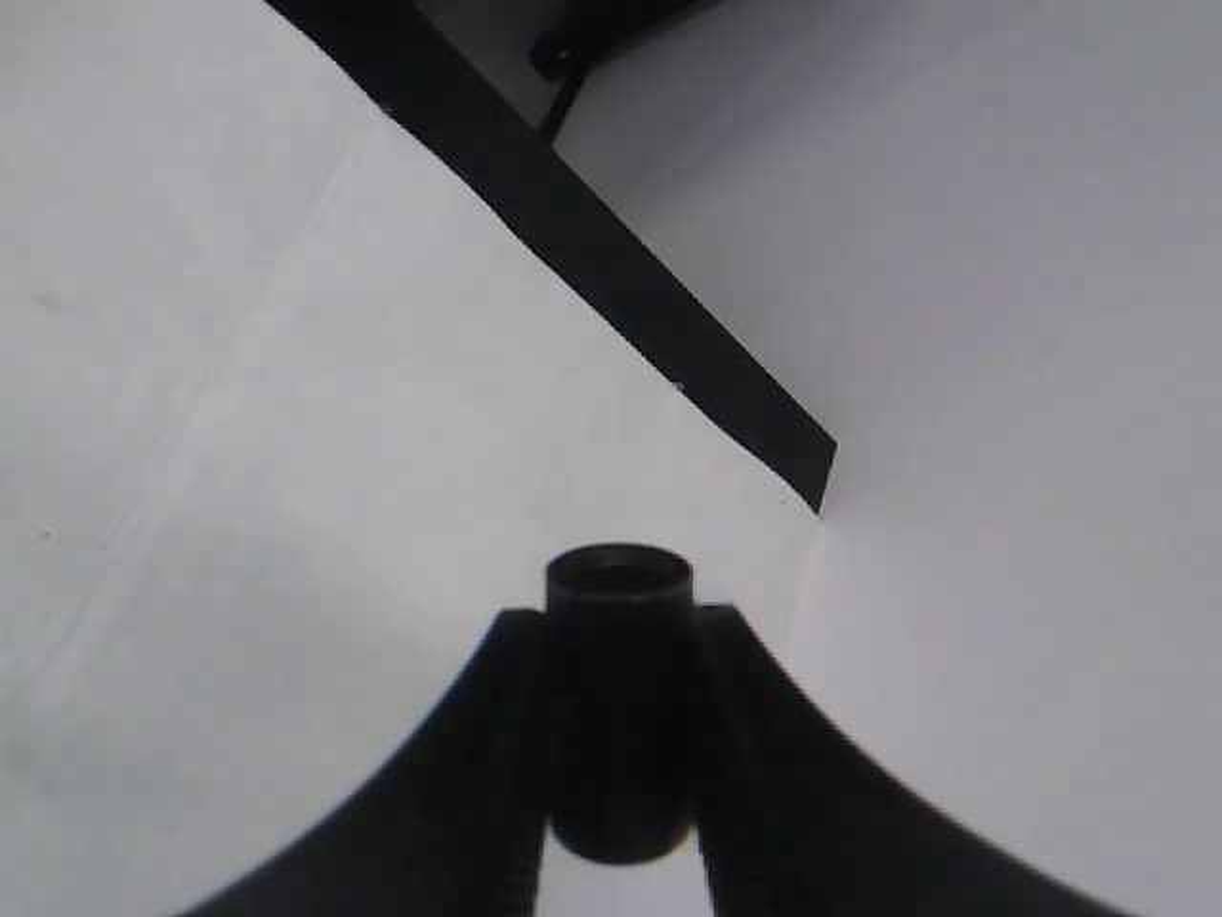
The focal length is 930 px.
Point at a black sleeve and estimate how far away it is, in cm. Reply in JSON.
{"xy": [617, 700], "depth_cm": 10.9}
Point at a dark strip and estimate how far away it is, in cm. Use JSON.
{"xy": [573, 249], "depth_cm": 50.9}
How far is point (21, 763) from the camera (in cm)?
31.1
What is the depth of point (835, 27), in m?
1.021
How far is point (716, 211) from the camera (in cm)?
97.0
